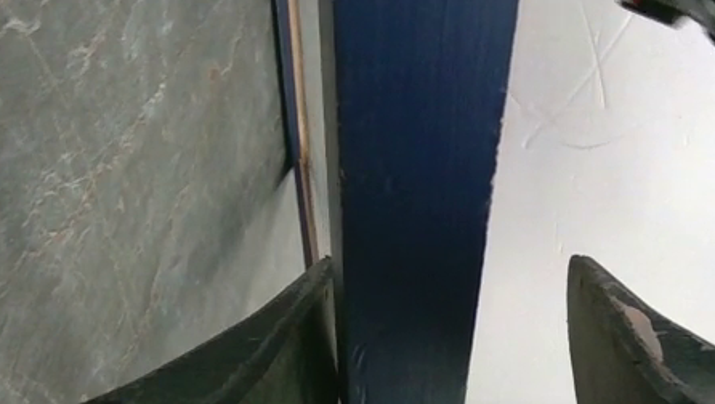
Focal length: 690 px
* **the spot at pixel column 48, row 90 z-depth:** 183 mm
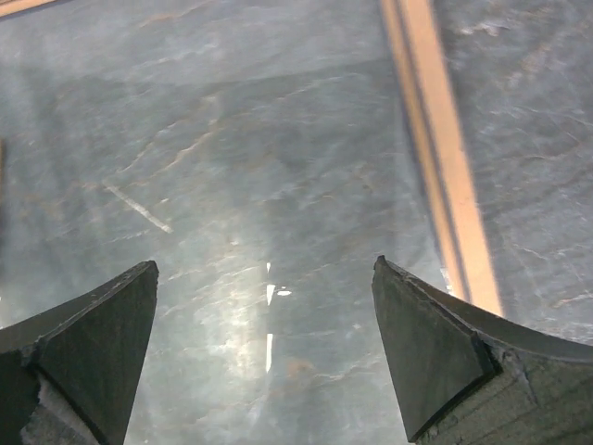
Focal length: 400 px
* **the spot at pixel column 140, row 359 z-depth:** 124 mm
